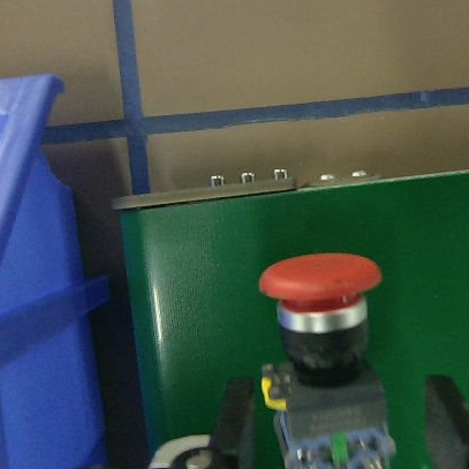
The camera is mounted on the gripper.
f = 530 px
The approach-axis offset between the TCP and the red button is 0.024 m.
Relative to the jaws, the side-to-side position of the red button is 0.005 m to the left.
